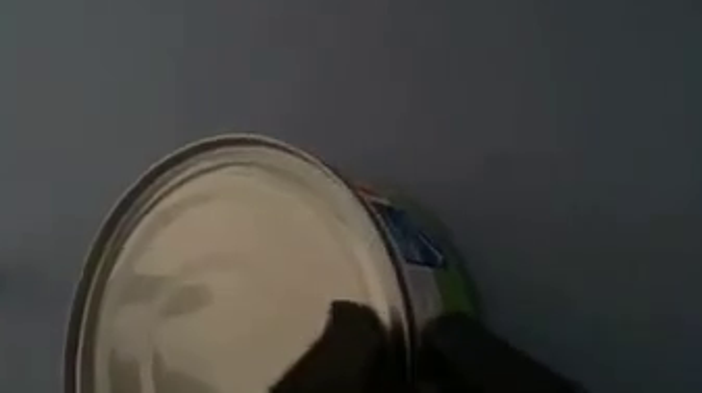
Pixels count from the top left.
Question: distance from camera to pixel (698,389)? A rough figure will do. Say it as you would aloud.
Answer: one hundred four millimetres

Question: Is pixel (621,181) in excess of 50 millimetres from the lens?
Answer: yes

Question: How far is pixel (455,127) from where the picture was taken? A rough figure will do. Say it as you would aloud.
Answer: one hundred thirty-six millimetres

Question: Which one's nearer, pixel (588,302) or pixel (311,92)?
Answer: pixel (588,302)

